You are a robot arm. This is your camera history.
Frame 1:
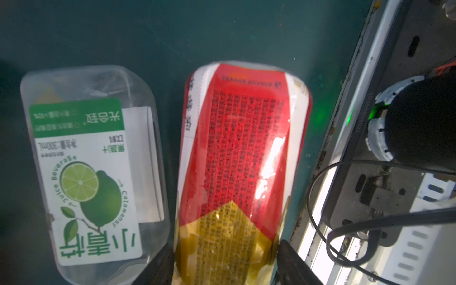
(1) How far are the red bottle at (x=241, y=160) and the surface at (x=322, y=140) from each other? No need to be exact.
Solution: 112 mm
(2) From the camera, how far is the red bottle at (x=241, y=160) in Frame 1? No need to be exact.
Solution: 70 mm
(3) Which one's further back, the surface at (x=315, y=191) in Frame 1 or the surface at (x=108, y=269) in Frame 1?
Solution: the surface at (x=315, y=191) in Frame 1
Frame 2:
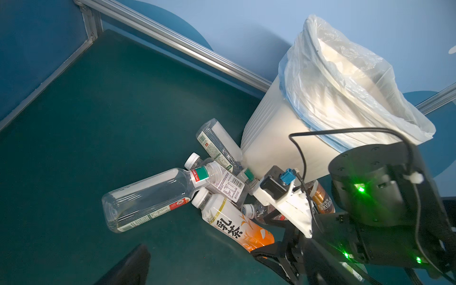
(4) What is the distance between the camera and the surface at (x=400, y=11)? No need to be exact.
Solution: 425 mm
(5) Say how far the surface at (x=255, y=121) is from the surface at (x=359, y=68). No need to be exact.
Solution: 251 mm
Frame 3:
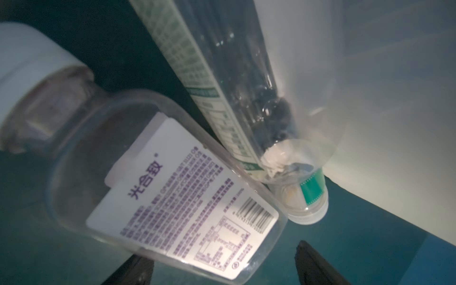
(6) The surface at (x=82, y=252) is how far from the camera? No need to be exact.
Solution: 105 mm
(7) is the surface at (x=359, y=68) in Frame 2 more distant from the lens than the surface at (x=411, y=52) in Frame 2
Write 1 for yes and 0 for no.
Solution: 0
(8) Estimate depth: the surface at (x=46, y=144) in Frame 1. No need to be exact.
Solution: 92 mm
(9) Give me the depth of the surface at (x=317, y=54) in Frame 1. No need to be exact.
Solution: 136 mm
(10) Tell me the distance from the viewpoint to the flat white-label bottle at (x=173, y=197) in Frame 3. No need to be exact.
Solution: 73 mm
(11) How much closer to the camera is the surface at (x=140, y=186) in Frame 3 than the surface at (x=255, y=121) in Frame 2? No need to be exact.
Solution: 347 mm
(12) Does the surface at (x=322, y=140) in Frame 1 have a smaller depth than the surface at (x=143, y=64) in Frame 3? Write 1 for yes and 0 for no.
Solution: 0
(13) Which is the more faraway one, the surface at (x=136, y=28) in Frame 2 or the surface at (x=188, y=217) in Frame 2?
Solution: the surface at (x=136, y=28) in Frame 2
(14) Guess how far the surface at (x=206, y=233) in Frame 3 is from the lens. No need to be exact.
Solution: 86 mm
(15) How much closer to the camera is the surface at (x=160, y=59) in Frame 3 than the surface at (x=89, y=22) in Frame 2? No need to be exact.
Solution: 363 mm
